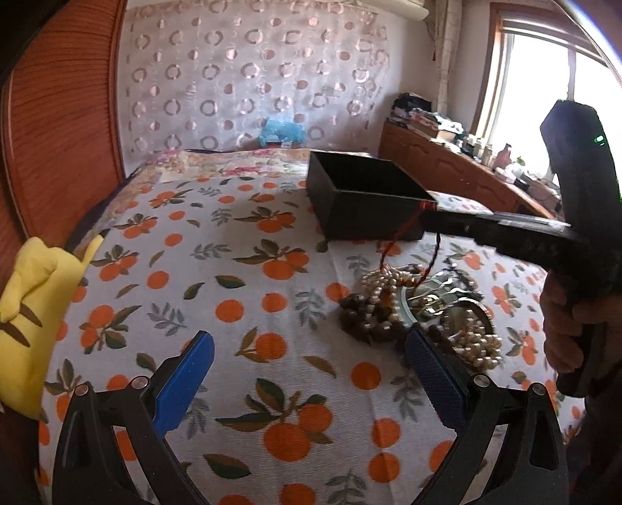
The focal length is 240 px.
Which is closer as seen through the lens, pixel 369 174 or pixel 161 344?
pixel 161 344

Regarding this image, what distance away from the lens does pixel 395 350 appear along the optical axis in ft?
0.528

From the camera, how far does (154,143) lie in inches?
60.64

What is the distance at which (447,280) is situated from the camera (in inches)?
8.89

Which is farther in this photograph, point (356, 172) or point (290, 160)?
point (290, 160)

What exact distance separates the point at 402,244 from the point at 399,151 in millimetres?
1995

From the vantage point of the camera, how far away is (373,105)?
180.8 cm

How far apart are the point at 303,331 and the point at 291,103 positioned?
2.101 meters

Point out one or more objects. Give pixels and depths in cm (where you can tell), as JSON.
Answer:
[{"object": "small round plate", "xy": [404, 311], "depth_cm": 17.2}, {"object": "cord", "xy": [394, 240]}, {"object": "black box", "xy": [362, 194], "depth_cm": 21.4}, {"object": "bedspread", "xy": [233, 311], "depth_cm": 16.9}, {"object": "yellow plush", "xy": [27, 311]}, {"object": "wooden wardrobe", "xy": [58, 116]}]

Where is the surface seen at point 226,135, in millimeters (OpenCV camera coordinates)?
(-713, -1089, 1727)

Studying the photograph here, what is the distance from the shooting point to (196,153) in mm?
1164

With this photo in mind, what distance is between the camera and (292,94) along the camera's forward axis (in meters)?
1.647

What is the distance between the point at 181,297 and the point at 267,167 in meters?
1.120

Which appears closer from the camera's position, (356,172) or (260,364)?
(260,364)

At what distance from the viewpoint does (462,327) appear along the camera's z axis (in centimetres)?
17.2

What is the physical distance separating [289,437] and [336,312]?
100 mm

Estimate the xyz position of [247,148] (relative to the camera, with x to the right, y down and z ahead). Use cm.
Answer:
(-55.2, -101.4, 186.3)

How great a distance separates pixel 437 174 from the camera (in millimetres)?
1498
